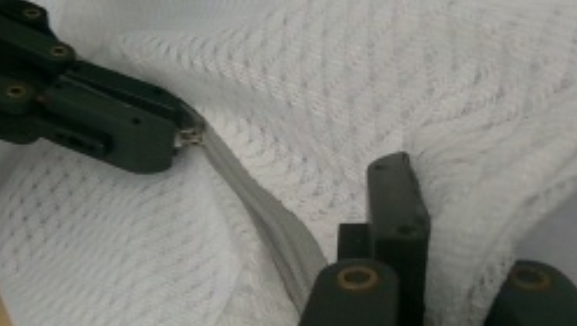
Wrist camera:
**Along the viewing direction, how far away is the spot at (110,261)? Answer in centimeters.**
19.1 centimeters.

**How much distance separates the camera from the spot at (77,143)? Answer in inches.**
7.1 inches.

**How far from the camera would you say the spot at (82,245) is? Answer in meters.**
0.209 meters.

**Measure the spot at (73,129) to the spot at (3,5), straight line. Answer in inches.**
2.2 inches.

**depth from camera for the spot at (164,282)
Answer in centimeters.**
16.6 centimeters.

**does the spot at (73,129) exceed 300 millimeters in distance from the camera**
No.

